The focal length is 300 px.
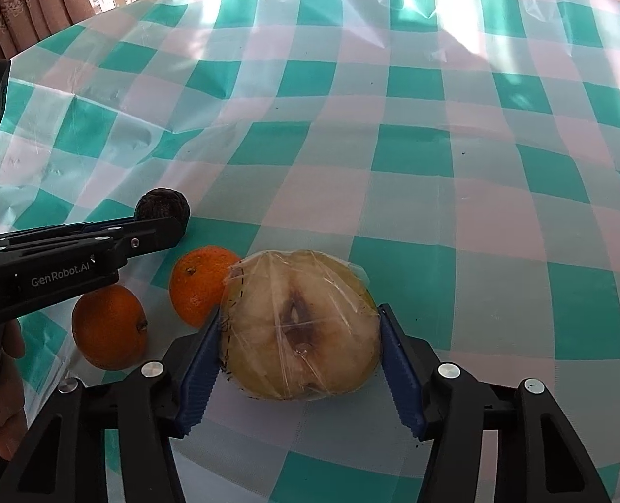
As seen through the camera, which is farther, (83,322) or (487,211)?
(487,211)

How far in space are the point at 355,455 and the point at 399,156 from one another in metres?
0.183

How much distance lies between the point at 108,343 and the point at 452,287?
166mm

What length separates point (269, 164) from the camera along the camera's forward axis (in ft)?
0.715

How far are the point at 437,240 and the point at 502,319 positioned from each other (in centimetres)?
5.6

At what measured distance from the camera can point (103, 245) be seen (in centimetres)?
9.8

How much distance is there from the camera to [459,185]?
0.570ft

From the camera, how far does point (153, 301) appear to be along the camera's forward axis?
0.162 m

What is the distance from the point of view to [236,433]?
0.368ft

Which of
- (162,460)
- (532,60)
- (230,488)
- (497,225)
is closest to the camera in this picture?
(162,460)

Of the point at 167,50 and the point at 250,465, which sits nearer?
the point at 250,465

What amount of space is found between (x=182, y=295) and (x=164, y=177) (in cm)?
15.2

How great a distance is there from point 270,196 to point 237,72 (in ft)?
0.687

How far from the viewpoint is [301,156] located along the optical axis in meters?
0.217

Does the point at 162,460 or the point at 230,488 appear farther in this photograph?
the point at 230,488

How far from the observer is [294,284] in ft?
0.368

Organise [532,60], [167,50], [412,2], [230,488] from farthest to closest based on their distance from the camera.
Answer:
[167,50] > [412,2] > [532,60] > [230,488]

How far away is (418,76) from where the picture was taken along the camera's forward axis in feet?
0.842

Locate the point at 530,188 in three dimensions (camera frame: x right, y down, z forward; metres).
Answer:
(0.148, -0.040, 0.162)

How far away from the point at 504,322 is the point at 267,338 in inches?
4.23

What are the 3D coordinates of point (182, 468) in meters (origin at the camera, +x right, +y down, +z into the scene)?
(-0.057, 0.100, 0.103)

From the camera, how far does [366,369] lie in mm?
104

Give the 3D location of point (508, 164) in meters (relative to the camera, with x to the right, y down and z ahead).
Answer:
(0.143, -0.060, 0.177)
